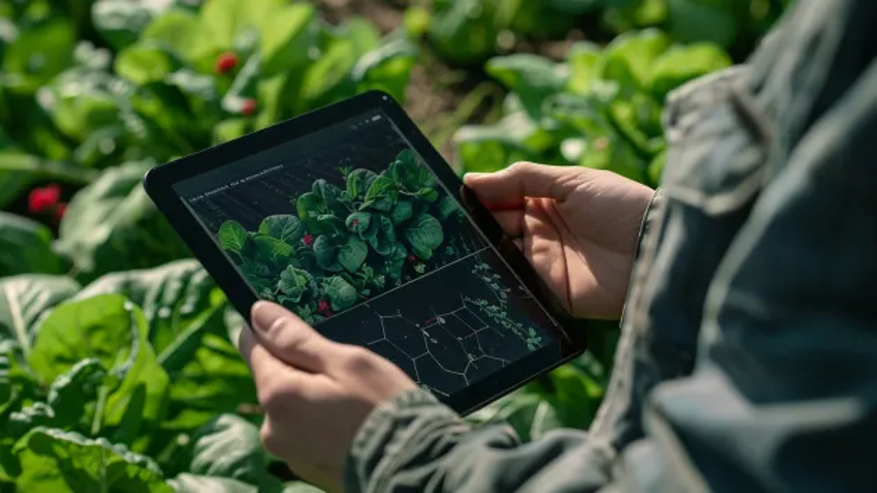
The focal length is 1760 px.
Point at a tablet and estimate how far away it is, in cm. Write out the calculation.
Pixel: (370, 249)
Endpoints: (195, 153), (571, 358)
Apparent span = √((571 - 195)² + (358 - 153)²) = 428 px
True span ≈ 24.0 cm
Depth = focal length × true span / apparent span = 1760 × 24.0 / 428 = 98.7 cm
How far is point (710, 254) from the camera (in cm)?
69.6
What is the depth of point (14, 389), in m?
1.148
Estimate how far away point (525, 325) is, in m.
0.990
